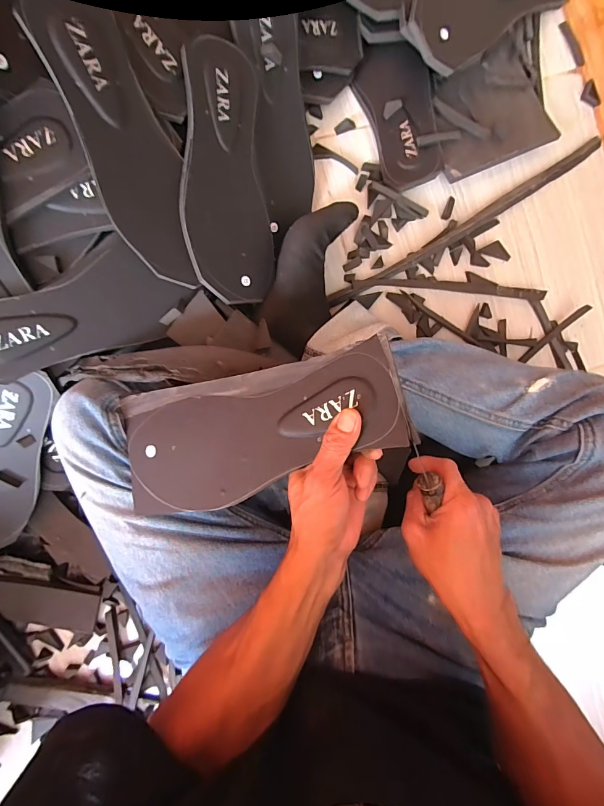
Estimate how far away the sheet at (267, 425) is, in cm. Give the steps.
Endpoints: (130, 465), (403, 396)
Actual size ≈ 23.9 cm
Size in pixels = √((403 − 130)² + (465 − 396)²) = 282 px
Focal length ≈ 360 px
Depth = focal length × actual size ÷ size in pixels = 360 × 23.9 ÷ 282 = 30.5 cm
